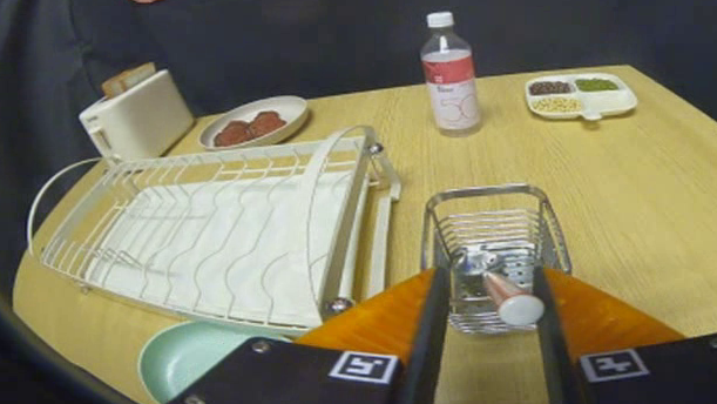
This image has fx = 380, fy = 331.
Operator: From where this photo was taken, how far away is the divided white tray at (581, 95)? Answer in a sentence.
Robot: In this image, the depth of the divided white tray at (581, 95) is roughly 44.2 centimetres.
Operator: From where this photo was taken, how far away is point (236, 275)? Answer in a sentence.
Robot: In this image, the depth of point (236, 275) is roughly 35.4 centimetres.
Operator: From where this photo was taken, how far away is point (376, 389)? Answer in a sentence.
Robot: In this image, the depth of point (376, 389) is roughly 7.7 centimetres.
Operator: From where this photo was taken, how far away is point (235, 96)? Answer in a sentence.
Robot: In this image, the depth of point (235, 96) is roughly 79.3 centimetres.
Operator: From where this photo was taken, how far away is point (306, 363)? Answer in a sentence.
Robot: In this image, the depth of point (306, 363) is roughly 8.9 centimetres.
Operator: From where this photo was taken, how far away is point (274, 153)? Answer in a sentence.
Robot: In this image, the depth of point (274, 153) is roughly 41.5 centimetres.
